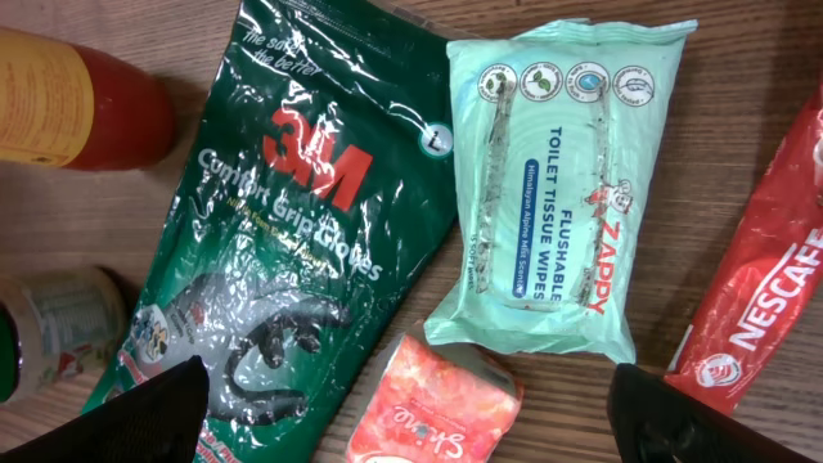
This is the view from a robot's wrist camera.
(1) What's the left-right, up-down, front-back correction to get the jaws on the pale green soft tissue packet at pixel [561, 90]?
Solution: Right 0.053 m / up 0.055 m / forward 0.079 m.
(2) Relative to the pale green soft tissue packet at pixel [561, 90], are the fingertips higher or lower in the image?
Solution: Lower.
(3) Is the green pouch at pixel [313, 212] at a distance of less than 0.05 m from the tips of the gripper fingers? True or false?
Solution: False.
